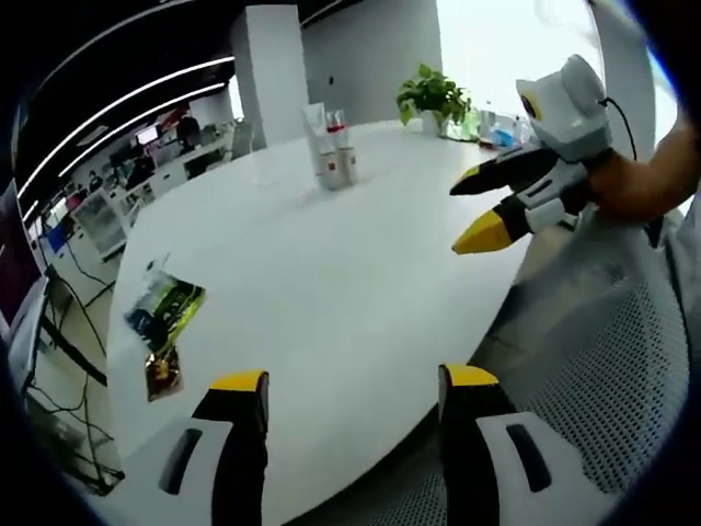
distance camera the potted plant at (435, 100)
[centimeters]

About 86.0 centimeters from the camera.

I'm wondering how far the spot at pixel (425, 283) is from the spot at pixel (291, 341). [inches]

~6.2 inches

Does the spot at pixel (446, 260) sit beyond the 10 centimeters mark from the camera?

yes

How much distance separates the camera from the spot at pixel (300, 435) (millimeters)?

Depth: 141 millimeters.

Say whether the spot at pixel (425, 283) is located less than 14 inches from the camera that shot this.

yes

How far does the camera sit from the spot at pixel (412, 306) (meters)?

I'd say 0.233 meters.

